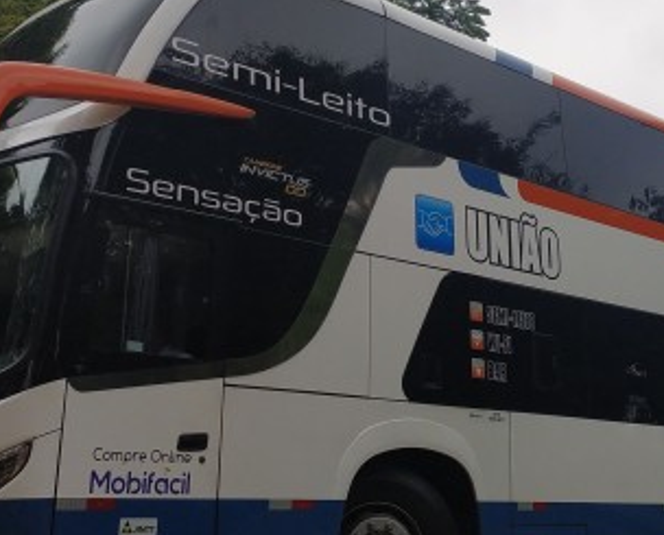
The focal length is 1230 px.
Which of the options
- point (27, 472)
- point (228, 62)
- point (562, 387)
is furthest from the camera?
point (562, 387)

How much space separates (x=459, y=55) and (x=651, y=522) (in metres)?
3.95

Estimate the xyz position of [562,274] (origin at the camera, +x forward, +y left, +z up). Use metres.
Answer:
(9.28, -1.75, -0.05)

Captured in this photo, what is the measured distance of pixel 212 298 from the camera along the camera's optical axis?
7.07 metres

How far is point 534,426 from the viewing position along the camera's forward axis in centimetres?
882

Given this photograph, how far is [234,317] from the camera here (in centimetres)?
714

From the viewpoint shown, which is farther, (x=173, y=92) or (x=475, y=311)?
(x=475, y=311)

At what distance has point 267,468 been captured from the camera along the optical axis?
7136mm

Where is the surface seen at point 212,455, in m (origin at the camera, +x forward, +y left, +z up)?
(6.90, 0.66, -1.04)

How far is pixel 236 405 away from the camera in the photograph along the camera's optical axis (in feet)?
23.1

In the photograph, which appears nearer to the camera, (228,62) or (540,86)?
(228,62)

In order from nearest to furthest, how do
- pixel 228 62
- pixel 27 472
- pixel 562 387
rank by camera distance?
1. pixel 27 472
2. pixel 228 62
3. pixel 562 387

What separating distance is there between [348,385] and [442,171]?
178 cm

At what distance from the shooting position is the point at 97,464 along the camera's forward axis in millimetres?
6412

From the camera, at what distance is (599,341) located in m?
9.49

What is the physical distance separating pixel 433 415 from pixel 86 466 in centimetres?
262

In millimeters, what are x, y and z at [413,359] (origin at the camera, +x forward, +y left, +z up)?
(8080, -539, -599)

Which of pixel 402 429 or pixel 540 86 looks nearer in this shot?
pixel 402 429

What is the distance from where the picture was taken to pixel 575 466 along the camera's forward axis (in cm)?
909

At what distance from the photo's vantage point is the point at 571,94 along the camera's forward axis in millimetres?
9923

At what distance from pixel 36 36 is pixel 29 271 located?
2136 mm

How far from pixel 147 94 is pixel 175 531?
7.78ft

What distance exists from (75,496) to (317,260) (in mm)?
2153
